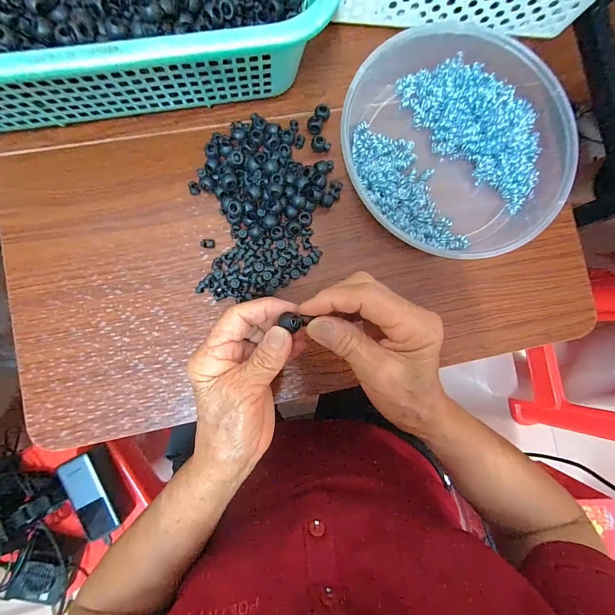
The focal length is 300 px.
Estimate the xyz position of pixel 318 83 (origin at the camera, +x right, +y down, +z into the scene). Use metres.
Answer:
(0.012, -0.235, 0.320)

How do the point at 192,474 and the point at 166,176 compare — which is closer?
the point at 192,474

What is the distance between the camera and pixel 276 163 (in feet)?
0.95

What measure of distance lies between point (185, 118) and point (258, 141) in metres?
0.08

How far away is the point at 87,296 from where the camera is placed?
288 millimetres

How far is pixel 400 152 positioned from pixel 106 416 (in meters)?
0.39

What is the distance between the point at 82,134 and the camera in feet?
0.99

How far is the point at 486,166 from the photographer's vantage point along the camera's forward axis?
1.042 ft

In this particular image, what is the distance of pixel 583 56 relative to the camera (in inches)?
16.48

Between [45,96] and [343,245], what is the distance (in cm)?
28.5

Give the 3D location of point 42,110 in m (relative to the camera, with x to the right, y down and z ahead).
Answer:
(-0.233, -0.173, 0.268)

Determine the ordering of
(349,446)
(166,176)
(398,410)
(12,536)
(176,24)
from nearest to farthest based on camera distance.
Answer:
(398,410) < (176,24) < (166,176) < (349,446) < (12,536)

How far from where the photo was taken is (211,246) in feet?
0.98

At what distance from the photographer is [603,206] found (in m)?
0.42

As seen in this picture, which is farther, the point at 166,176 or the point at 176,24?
the point at 166,176

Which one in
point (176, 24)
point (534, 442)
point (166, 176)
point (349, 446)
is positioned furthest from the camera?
point (534, 442)

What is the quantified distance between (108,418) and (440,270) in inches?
13.96

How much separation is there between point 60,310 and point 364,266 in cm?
29.6

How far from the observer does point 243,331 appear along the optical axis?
0.21 meters

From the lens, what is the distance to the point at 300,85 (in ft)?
1.04

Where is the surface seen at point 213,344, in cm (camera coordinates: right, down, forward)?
(-6.2, 2.5, 20.3)

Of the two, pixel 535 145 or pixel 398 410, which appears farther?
pixel 535 145

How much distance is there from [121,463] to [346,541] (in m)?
0.45
